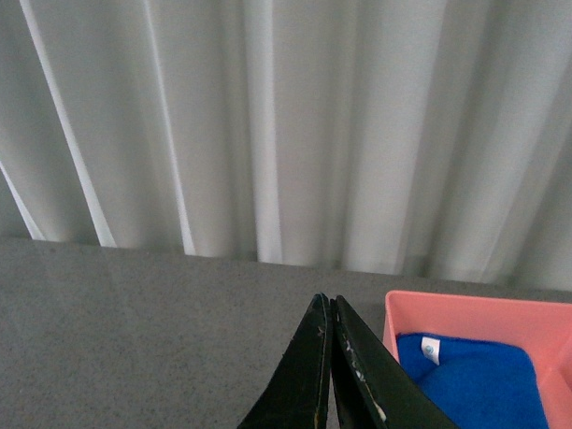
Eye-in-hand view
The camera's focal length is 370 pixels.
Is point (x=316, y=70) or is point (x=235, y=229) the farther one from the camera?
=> point (x=235, y=229)
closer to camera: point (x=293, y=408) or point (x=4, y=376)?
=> point (x=293, y=408)
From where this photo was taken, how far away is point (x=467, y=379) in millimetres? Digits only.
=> 416
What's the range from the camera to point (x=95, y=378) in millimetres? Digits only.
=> 459
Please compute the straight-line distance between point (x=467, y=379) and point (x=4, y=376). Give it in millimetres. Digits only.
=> 566
